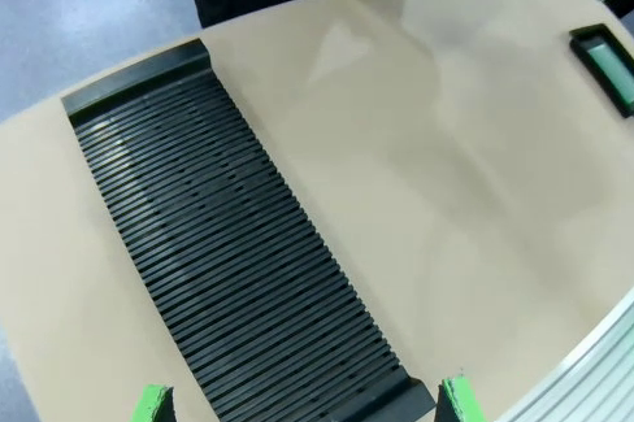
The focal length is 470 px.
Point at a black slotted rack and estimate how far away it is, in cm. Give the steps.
Location: (302, 378)
Edges: (160, 311), (309, 218)
Size in the image = √((309 - 160)² + (311 - 218)²) = 176 px
Physical size ≈ 17.6 cm
Depth = focal length × physical size / size in the image = 470 × 17.6 / 176 = 47.0 cm
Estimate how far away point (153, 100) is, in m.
0.497
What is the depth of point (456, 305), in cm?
50.5
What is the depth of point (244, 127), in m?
0.506
